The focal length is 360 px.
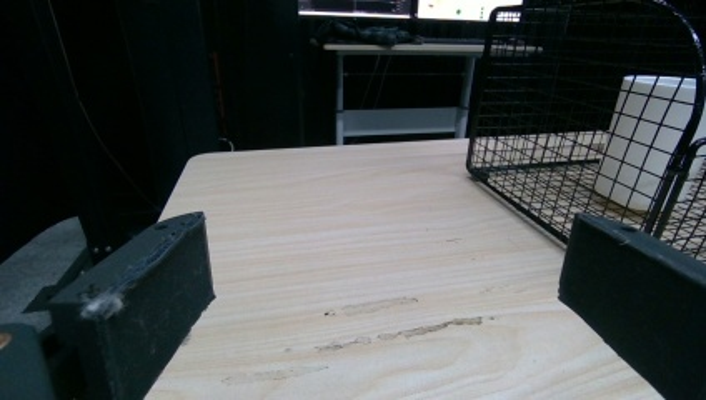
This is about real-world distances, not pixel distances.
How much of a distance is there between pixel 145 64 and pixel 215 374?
4.020ft

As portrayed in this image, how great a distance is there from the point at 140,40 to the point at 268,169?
3.222 feet

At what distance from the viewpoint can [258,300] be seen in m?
0.220

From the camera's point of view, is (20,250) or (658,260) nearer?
(658,260)

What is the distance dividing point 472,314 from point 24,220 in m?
1.901

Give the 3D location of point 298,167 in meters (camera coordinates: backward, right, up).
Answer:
(-0.419, -0.063, 0.038)

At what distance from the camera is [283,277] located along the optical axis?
24.1 centimetres

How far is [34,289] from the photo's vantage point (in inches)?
49.52

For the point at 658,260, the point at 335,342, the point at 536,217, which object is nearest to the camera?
the point at 658,260

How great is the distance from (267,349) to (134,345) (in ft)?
0.452

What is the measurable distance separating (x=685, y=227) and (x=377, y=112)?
5.835 feet

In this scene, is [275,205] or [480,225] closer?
[480,225]

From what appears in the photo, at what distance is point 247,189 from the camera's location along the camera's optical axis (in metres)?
0.367

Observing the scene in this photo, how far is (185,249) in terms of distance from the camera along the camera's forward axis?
7.6 cm

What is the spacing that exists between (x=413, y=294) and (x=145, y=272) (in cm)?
18.5

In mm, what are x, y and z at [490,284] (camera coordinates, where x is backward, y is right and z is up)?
(-236, 90, -55)

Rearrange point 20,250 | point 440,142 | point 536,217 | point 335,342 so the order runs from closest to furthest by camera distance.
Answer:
1. point 335,342
2. point 536,217
3. point 440,142
4. point 20,250

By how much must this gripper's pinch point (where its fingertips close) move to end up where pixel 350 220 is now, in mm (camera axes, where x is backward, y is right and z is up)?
(-196, -12, -10)

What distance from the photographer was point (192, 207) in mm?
333

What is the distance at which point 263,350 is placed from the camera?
7.30 inches

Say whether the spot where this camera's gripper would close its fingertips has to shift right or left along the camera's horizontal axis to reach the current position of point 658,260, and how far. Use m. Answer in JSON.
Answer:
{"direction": "right", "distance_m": 0.043}

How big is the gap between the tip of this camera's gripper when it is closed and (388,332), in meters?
0.107

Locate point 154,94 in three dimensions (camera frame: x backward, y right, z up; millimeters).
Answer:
(-1165, -646, 344)

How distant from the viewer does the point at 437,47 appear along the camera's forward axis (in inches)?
66.97

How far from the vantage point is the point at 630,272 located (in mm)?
66

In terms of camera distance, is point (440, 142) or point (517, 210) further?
point (440, 142)

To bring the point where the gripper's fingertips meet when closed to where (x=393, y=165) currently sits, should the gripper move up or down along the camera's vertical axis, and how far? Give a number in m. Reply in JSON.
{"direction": "up", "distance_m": 0.048}
